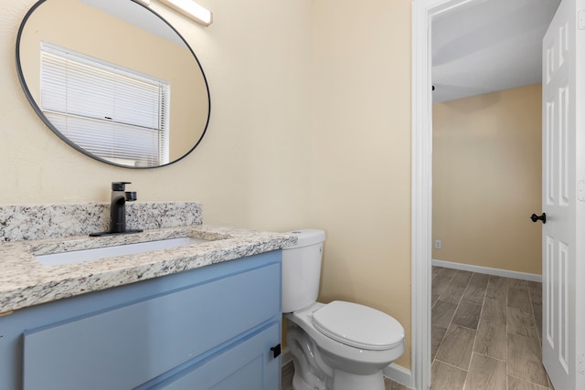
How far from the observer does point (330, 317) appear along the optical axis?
134 cm

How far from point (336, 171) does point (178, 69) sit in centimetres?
109

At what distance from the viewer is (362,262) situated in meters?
1.72

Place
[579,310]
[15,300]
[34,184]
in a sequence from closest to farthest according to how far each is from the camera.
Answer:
[15,300], [34,184], [579,310]

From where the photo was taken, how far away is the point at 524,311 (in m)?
2.45

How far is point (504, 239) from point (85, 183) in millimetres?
4189

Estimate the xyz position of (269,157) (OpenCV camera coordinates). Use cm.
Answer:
(-14, -22, 161)

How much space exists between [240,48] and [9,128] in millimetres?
1033

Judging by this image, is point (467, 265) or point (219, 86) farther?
point (467, 265)

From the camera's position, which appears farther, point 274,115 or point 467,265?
point 467,265

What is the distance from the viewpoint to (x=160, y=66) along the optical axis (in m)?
1.13

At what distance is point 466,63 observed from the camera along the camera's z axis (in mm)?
2775

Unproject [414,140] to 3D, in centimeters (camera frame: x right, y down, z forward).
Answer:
(67, -30, 149)

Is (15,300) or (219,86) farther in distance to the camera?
(219,86)

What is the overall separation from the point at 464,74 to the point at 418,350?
9.51ft

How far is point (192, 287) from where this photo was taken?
64 centimetres

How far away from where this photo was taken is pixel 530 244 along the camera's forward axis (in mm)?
3238

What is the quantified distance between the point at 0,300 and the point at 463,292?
3.48m

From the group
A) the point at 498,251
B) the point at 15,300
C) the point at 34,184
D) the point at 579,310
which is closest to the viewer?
the point at 15,300

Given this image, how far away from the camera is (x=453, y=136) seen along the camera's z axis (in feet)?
12.3

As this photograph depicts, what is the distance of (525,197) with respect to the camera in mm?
3248

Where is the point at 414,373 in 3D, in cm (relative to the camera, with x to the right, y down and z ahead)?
(67, 97, 150)

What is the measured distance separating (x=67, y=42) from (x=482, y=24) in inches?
107
